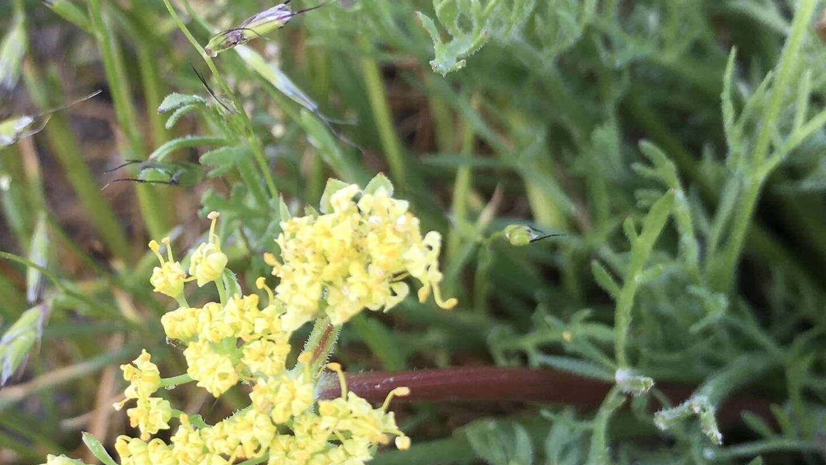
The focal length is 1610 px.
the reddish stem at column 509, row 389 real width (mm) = 4
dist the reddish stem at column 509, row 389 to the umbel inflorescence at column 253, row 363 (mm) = 49
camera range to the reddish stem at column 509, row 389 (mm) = 205
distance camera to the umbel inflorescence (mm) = 169
